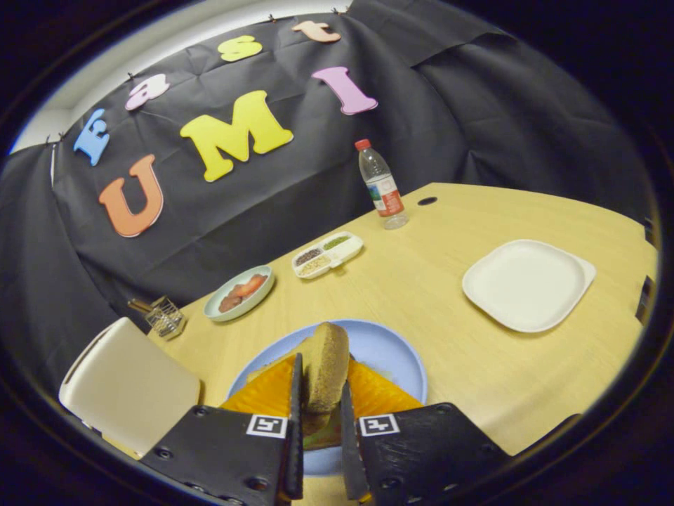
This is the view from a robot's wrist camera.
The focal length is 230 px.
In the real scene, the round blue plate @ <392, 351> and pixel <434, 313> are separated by 7.6 cm, point to point.
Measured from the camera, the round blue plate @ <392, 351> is 19.2 cm away.
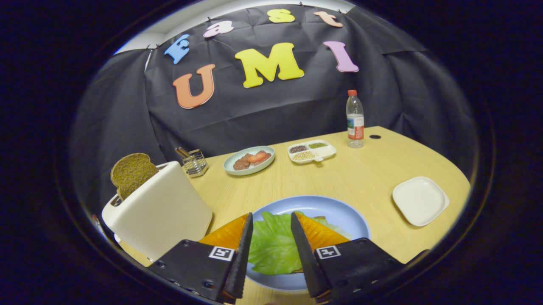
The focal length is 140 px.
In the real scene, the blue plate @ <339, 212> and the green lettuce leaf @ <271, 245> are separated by 12.9 cm, point to point.
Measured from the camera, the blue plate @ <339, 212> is 19.7 cm away.
